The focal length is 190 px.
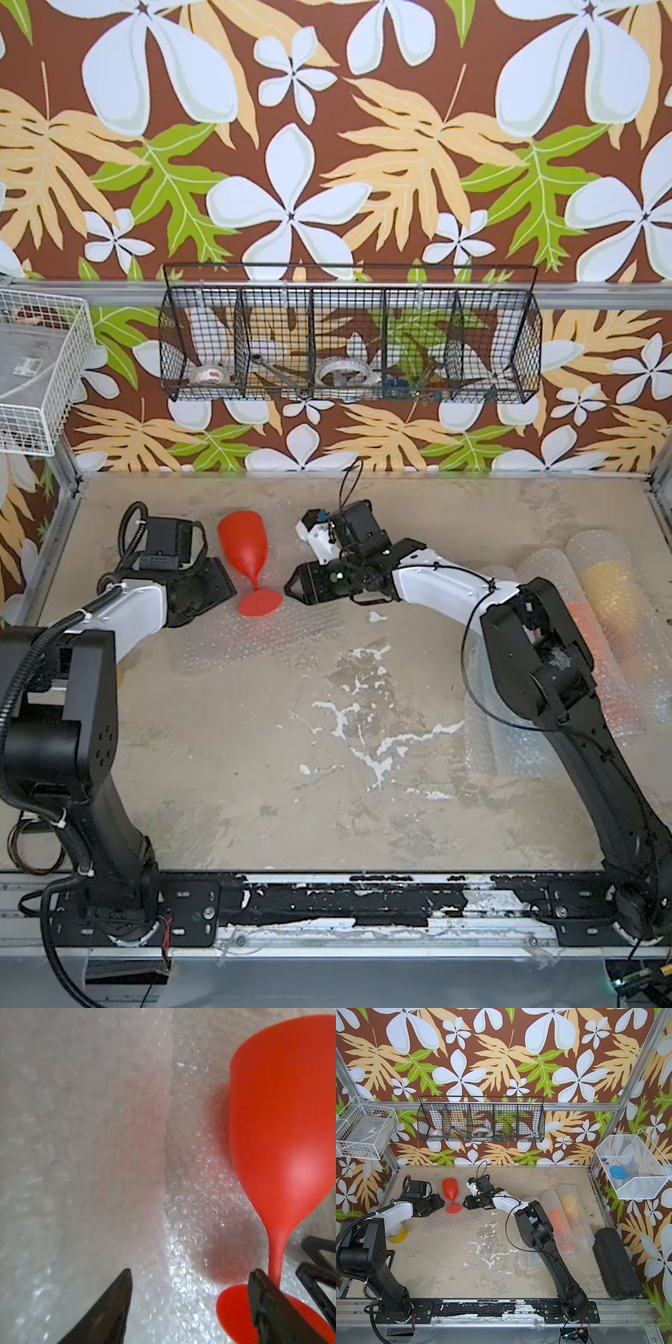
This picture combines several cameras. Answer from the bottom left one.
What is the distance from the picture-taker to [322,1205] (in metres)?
0.192

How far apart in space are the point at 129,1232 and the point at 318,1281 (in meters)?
0.150

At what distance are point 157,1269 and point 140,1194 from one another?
53 millimetres

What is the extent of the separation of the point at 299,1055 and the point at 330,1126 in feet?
0.125

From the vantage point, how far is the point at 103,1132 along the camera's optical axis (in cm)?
13.1

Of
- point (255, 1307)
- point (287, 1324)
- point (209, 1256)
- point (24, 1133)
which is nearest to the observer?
point (287, 1324)

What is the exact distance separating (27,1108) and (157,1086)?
0.263 feet

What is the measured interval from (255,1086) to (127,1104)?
0.085m

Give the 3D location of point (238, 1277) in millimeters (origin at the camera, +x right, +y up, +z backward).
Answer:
(63, -84, -160)

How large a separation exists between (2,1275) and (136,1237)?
0.072 m

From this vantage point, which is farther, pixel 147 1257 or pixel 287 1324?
pixel 147 1257

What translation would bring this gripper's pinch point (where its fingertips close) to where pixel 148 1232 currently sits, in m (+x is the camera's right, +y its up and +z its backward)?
(-0.026, 0.012, -0.044)

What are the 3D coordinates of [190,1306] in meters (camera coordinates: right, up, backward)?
(0.018, -0.096, -0.147)

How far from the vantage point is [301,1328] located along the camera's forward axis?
5.6 cm

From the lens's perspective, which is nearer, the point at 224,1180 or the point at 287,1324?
the point at 287,1324

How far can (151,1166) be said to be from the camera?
0.458 feet

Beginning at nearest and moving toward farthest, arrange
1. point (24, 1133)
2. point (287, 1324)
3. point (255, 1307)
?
point (287, 1324)
point (255, 1307)
point (24, 1133)

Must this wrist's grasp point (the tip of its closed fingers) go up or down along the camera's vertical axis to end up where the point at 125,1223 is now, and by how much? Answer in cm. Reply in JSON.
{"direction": "up", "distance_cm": 1.9}

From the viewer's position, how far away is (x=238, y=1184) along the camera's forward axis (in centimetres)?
16.0

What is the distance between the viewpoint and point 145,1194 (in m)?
0.138

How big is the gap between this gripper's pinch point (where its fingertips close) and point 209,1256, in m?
0.062

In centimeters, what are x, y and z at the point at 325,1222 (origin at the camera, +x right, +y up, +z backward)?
(18.0, -5.0, -19.4)

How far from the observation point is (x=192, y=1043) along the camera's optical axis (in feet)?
0.491

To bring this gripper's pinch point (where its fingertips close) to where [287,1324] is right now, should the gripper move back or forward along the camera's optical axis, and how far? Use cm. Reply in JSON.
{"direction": "back", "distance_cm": 3.6}

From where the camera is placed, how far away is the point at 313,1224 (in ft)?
0.615

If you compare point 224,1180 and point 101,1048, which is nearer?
point 101,1048

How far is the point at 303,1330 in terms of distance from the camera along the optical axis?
0.056m
